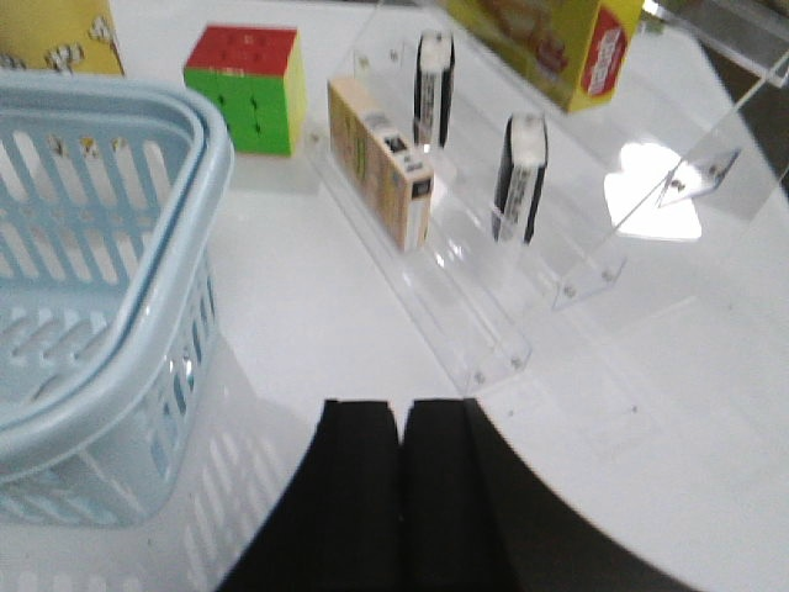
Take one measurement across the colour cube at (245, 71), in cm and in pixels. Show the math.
Real size ≈ 11.3 cm
Edge pixels: (242, 151), (248, 27)
Apparent size = √((248 − 242)² + (151 − 27)²) = 124 px
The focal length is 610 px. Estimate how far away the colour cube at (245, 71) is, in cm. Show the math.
Depth = focal length × real size ÷ apparent size = 610 × 11.3 ÷ 124 = 55.6 cm
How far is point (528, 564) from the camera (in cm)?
6.9
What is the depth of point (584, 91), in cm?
40.1
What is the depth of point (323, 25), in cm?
76.7
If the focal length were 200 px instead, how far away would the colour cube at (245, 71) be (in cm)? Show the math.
Depth = focal length × real size ÷ apparent size = 200 × 11.3 ÷ 124 = 18.2 cm
